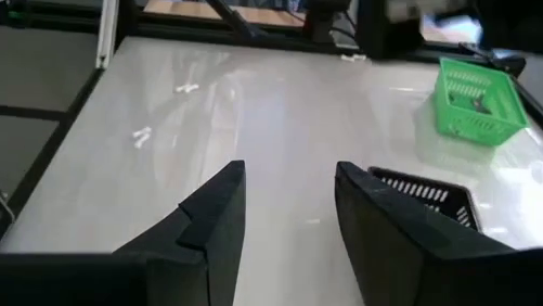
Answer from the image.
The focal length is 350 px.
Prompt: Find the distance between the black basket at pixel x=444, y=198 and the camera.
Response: 38.8cm

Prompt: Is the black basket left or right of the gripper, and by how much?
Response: 18.8cm right

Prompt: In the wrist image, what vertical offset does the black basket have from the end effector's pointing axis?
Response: 16.1cm down

